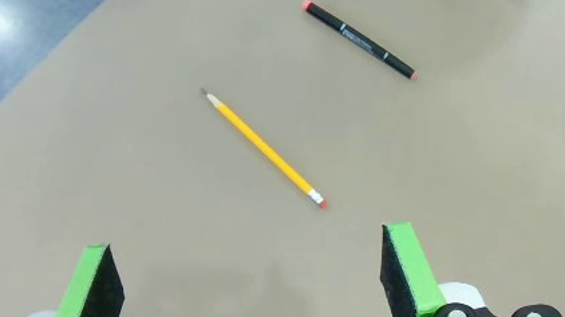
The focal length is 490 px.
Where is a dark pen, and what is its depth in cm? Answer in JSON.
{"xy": [360, 39], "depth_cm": 47.7}
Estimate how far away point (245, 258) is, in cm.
41.5
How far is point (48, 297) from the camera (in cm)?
40.5
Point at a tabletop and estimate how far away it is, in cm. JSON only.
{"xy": [509, 183], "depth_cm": 42.7}
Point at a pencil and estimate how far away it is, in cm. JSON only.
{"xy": [264, 151], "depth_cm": 44.3}
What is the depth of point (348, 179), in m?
0.436
